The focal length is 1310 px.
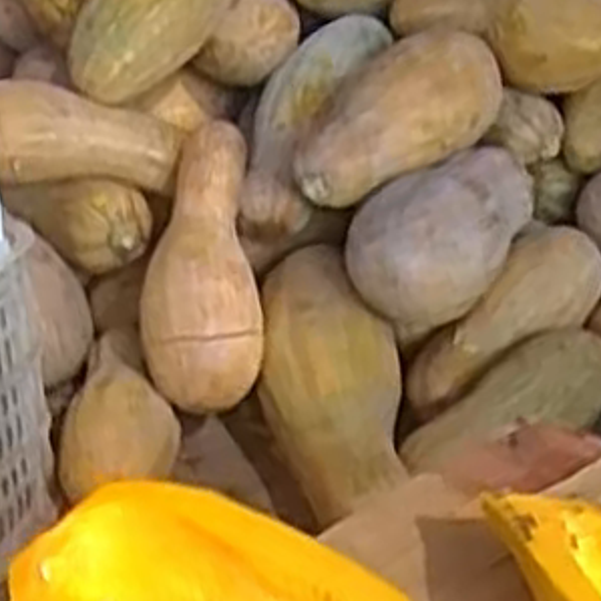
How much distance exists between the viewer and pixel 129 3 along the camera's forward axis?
137.2cm

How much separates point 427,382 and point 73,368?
1.194 ft

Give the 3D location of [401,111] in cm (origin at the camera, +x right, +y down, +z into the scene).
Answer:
(9.9, -18.7, 129.6)

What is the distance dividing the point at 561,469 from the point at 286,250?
0.69 m

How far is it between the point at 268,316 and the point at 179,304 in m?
0.08

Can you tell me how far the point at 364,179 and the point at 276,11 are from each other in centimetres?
27.2

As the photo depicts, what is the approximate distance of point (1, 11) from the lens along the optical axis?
152.2 centimetres

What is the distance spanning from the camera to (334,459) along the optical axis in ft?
4.05

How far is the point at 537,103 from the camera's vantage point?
1443 mm

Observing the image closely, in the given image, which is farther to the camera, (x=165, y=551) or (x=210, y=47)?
(x=210, y=47)

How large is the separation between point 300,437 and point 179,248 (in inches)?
8.36

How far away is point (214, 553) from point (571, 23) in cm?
91.0

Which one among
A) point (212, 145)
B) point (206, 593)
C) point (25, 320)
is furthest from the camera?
point (212, 145)

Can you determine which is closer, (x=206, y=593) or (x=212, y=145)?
(x=206, y=593)

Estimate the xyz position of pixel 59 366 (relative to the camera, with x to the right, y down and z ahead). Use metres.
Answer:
(-0.251, 0.069, 1.361)

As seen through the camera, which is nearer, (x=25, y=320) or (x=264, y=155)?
(x=25, y=320)

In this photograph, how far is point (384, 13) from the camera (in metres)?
1.45

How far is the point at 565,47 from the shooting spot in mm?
1364

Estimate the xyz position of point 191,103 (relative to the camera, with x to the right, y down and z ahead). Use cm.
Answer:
(-12.5, -22.7, 149.8)

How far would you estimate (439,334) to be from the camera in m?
1.32

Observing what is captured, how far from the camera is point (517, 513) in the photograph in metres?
0.63

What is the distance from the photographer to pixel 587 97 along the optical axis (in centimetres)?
144.2

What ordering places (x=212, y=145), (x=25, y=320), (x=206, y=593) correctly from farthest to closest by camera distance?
(x=212, y=145)
(x=25, y=320)
(x=206, y=593)
